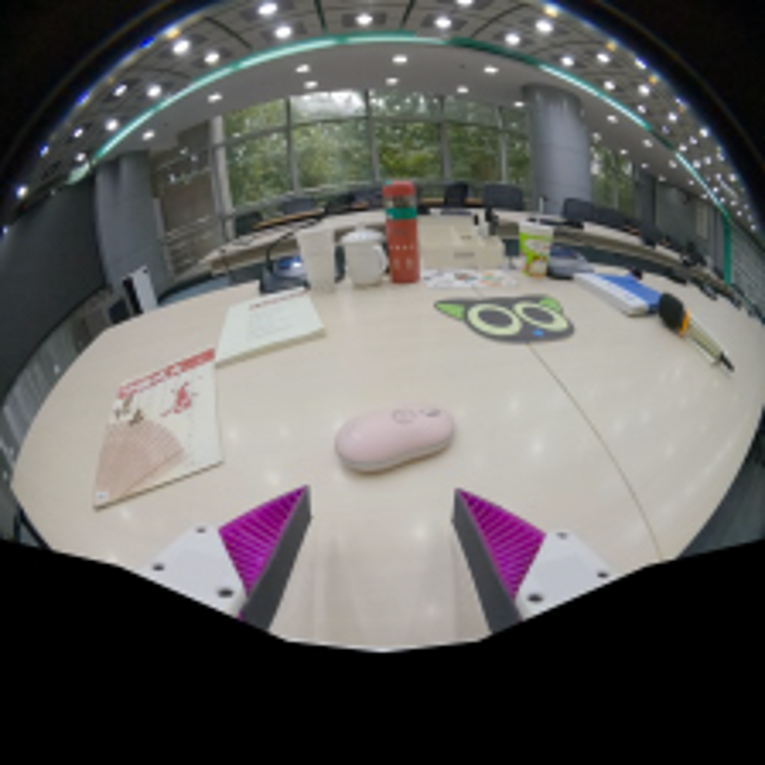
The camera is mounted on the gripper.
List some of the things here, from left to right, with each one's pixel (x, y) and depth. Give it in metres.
- booklet with fan picture: [162, 428]; 0.297 m
- white paper cup: [315, 247]; 0.540 m
- white ceramic mug: [367, 264]; 0.576 m
- red bottle: [397, 196]; 0.504 m
- cat face mouse pad: [520, 319]; 0.446 m

